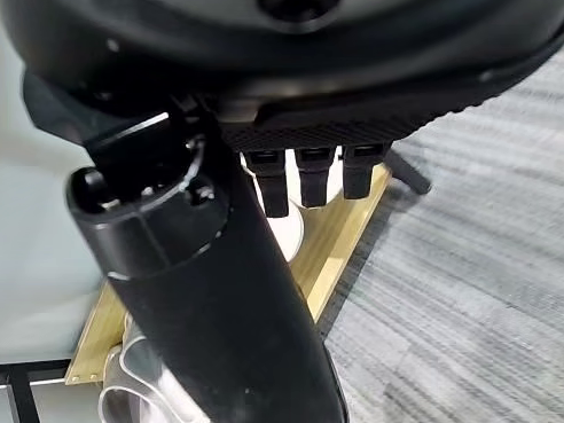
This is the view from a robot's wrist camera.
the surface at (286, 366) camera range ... 7.7 cm
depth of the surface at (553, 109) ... 55.6 cm
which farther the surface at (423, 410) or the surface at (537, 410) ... the surface at (423, 410)
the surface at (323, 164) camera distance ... 13.5 cm
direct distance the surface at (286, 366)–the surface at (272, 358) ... 0.5 cm
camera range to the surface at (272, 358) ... 7.4 cm
